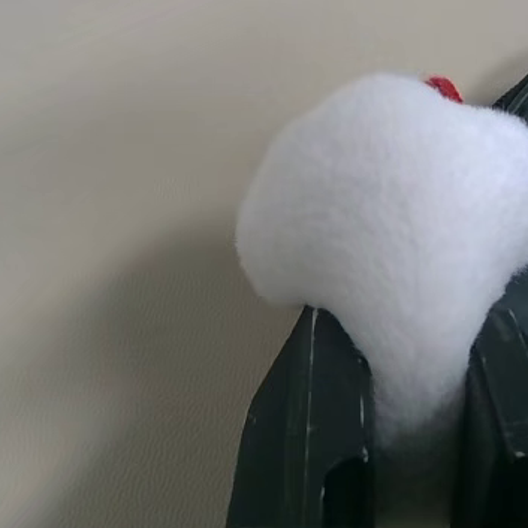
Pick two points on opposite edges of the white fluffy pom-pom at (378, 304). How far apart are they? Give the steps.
Actual size ≈ 3.4 cm
Opposite edges: (237, 251), (474, 340)
Apparent size = √((474 - 237)² + (340 - 251)²) = 253 px
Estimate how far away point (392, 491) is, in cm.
7.2
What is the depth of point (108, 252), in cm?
11.6
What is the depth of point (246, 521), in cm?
5.8
